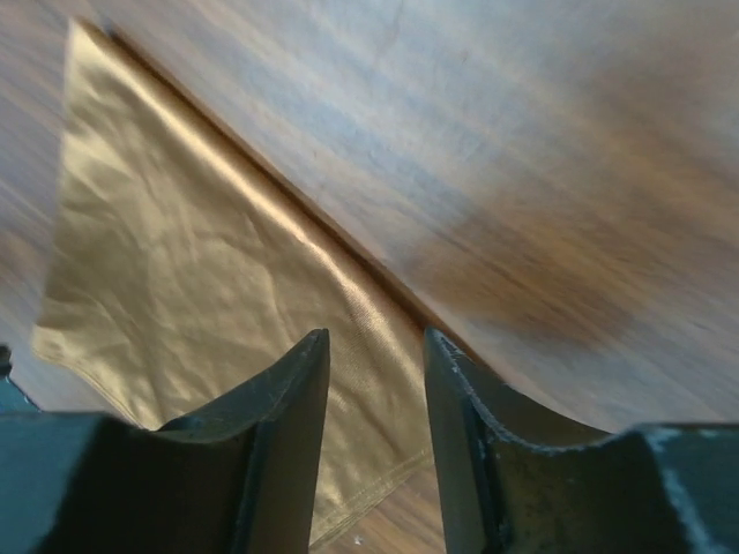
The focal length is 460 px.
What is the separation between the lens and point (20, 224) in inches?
12.43

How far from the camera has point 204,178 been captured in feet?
0.682

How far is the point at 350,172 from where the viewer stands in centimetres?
17.2

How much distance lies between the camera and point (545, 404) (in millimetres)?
167

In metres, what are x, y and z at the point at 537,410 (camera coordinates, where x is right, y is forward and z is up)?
(0.029, 0.082, -0.023)

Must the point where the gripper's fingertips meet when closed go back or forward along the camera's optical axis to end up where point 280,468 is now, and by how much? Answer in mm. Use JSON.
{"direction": "back", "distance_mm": 72}

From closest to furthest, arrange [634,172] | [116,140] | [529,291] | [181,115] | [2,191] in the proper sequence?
1. [634,172]
2. [529,291]
3. [181,115]
4. [116,140]
5. [2,191]

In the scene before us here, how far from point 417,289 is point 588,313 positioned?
6.1 centimetres

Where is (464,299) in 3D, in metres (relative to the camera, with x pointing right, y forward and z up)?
(0.032, 0.168, -0.006)

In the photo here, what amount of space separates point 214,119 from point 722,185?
0.184 meters

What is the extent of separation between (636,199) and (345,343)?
0.414 ft

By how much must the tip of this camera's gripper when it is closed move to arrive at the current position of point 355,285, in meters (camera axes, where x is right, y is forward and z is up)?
(-0.008, 0.040, 0.017)

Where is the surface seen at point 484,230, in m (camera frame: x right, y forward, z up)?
(0.036, 0.154, 0.018)

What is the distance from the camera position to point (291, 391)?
9.2 centimetres

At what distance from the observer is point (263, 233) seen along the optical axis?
20.3cm

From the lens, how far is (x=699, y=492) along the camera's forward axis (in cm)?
3.0

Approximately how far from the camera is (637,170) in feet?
0.414

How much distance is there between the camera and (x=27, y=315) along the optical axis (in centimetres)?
36.8

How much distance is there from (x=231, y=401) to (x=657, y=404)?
135 mm

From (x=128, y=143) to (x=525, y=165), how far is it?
0.194 meters

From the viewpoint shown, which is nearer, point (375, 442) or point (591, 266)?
point (591, 266)

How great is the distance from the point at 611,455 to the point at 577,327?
0.124 metres

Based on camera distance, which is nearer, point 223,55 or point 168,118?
point 223,55

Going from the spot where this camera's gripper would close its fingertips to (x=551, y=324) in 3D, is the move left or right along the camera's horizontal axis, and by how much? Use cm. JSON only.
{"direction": "right", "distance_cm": 6.0}

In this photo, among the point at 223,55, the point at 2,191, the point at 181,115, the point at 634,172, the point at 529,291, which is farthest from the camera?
the point at 2,191

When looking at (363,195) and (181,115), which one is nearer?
(363,195)

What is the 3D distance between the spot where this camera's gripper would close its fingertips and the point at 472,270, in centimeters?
4.4
